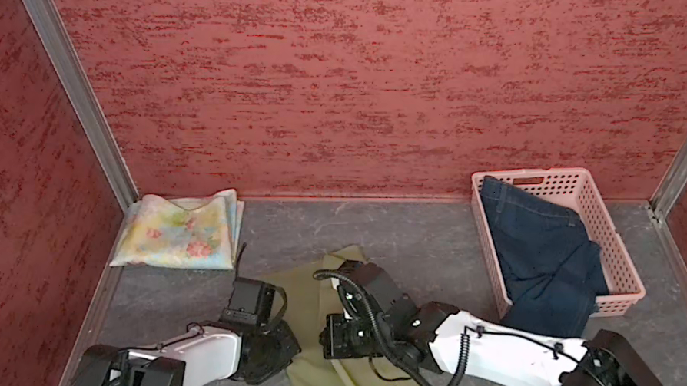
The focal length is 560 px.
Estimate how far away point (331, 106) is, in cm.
107.5
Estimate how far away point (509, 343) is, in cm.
61.2
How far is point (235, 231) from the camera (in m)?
1.169
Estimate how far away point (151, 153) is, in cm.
117.7
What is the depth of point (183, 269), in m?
1.107
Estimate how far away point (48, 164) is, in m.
0.971
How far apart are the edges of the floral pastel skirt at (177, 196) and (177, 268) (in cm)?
19.4
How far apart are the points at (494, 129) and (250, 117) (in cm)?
48.9
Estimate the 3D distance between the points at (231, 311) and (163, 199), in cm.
49.6
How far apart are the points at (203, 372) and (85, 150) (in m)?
0.698
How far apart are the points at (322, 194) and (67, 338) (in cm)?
59.2
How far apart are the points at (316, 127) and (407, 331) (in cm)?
56.8
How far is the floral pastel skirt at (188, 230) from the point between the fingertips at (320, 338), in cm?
42.5
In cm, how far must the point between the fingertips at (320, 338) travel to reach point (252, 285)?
16.5
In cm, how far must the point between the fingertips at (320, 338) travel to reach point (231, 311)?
17.1
